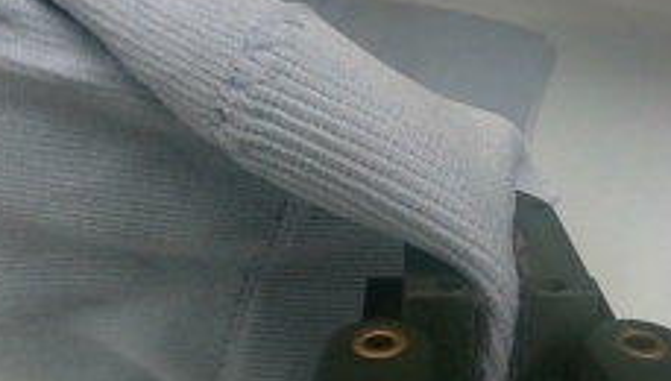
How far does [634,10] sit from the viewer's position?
0.245m

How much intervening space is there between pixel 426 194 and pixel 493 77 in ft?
0.512

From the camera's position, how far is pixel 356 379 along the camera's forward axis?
6.8 cm

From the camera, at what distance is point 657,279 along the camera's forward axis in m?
0.191

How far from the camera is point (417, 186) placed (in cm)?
8.6

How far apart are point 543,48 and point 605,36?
26 millimetres

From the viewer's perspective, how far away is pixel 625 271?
194 mm

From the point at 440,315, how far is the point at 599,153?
0.521 feet

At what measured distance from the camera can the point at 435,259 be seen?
0.089 meters

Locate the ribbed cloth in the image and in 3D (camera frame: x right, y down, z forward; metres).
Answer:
(276, 148), at (-0.008, -0.006, 0.088)

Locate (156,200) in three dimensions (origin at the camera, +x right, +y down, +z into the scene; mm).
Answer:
(-33, 2, 124)

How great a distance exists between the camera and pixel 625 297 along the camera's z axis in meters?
0.190

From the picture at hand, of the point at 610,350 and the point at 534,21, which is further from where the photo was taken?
the point at 534,21

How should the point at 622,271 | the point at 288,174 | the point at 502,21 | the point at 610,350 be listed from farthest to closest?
the point at 502,21 → the point at 622,271 → the point at 288,174 → the point at 610,350

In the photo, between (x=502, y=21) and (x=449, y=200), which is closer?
(x=449, y=200)

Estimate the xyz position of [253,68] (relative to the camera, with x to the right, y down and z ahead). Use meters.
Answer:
(-0.011, -0.016, 0.088)

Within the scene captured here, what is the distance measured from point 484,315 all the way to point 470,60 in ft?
0.543

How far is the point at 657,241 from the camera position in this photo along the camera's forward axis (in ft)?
0.648
